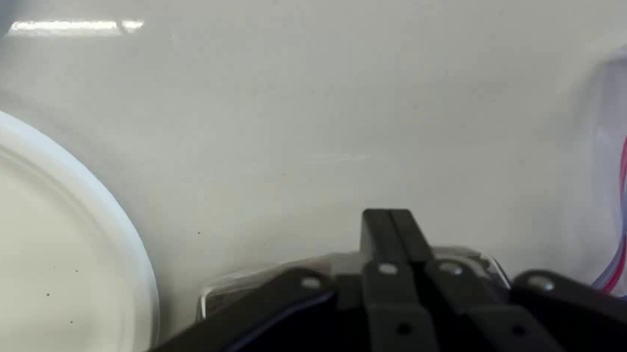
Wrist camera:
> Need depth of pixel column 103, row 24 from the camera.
24.0 centimetres
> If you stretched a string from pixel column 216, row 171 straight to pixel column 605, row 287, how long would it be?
21.4 centimetres
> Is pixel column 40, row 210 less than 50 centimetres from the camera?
Yes
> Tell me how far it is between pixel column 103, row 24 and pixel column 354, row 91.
12.1 centimetres
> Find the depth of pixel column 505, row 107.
29.1 centimetres
